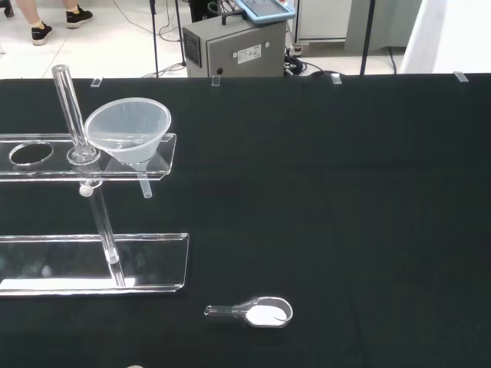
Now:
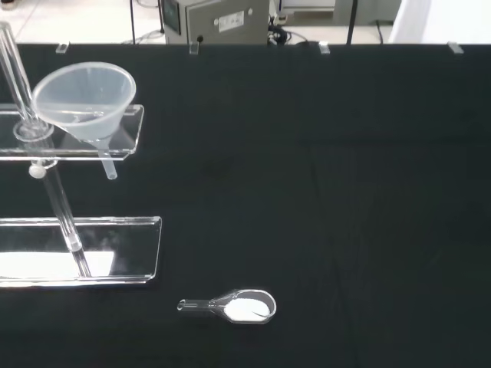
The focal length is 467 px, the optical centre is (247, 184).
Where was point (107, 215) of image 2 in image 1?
[141, 232]
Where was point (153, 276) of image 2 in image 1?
[182, 285]
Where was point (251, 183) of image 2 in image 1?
[269, 203]
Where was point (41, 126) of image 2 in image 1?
[90, 151]
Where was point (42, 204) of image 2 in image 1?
[84, 222]
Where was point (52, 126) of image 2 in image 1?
[99, 152]
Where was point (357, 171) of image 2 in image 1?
[368, 192]
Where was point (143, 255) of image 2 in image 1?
[173, 267]
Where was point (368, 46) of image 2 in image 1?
[380, 76]
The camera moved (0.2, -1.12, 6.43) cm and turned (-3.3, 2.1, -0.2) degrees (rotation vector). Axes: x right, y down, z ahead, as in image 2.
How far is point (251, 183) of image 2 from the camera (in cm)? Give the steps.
Match in image 1: (269, 203)
Lens distortion: small
Corrected for the turn = (269, 203) rotated by (3.3, -2.1, 0.2) degrees = (252, 176)
Shift in y = 176 − 183 = -7 px, too small to triangulate
Depth ≈ 67.1 cm
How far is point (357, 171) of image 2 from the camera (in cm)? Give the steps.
Match in image 1: (368, 192)
Lens distortion: small
Corrected for the turn = (368, 192) rotated by (3.3, -2.1, 0.2) degrees = (350, 166)
Shift in x = 350 − 357 = -7 px, too small to triangulate
Depth ≈ 69.8 cm
